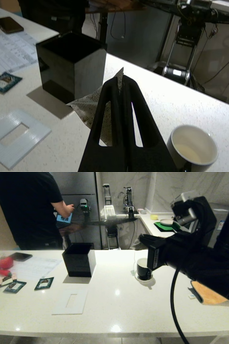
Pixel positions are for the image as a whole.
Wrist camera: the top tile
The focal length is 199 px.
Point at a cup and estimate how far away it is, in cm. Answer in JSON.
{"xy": [194, 149], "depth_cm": 40.4}
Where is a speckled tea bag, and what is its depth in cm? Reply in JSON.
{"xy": [87, 109], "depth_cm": 13.2}
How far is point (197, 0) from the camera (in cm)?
112.9
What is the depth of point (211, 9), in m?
1.08
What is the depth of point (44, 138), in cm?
48.2
